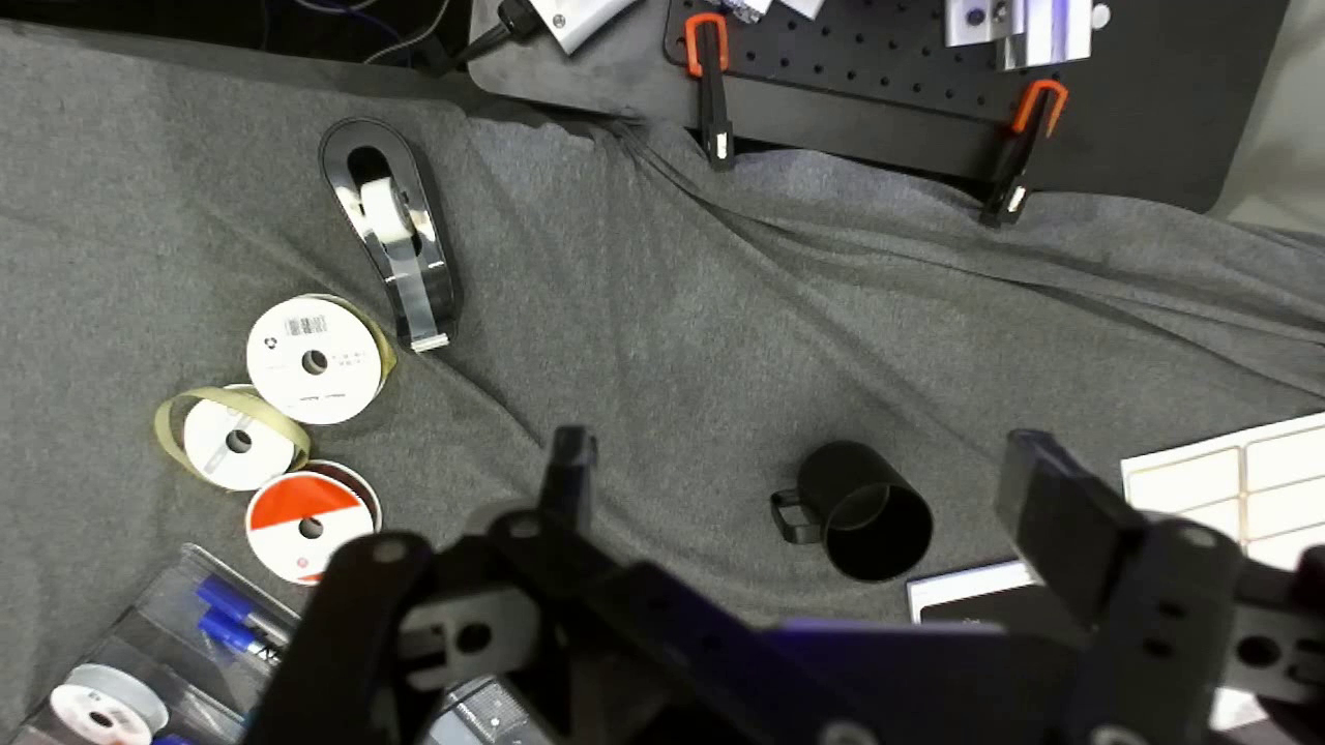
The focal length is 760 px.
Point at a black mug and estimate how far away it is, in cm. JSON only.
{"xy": [844, 486], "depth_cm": 58.0}
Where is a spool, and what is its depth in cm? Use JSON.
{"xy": [108, 706], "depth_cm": 58.9}
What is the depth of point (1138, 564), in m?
0.102
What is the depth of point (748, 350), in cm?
62.4
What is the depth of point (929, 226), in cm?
57.4
